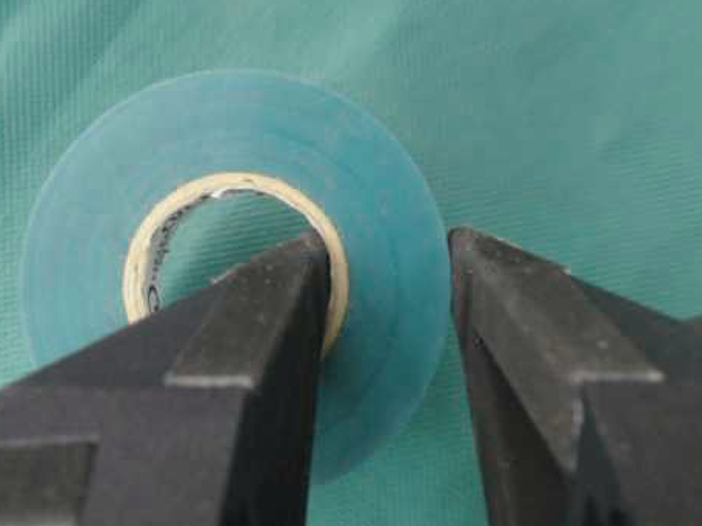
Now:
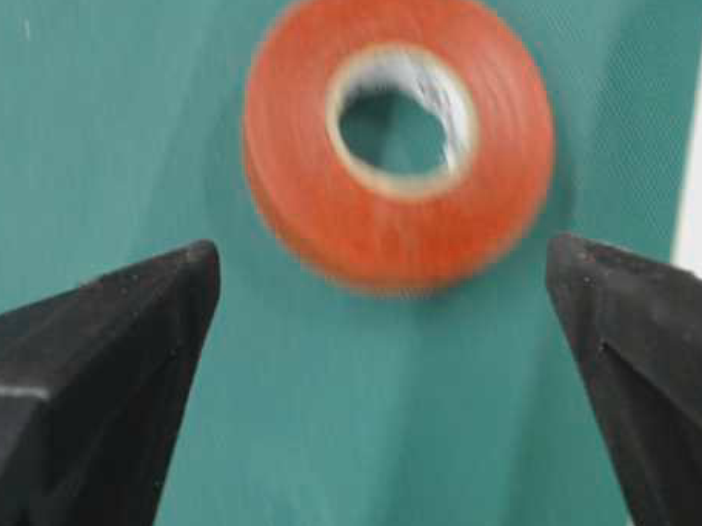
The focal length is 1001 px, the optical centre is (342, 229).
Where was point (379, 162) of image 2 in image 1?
out of view
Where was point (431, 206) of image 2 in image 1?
out of view
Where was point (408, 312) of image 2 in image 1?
out of view
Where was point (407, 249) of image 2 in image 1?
out of view
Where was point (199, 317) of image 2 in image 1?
on the gripper
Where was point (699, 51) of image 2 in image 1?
out of view
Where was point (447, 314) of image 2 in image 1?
out of view
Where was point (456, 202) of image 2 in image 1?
out of view
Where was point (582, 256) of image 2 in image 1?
on the gripper
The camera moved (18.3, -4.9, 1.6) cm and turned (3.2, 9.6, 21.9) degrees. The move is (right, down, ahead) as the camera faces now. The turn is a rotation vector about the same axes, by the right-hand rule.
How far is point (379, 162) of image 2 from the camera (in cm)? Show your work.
Same point in image 1: out of view, so can't triangulate
Estimated depth: about 25.4 cm
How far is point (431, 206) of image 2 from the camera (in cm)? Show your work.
Same point in image 1: out of view, so can't triangulate
Estimated depth: about 23.4 cm
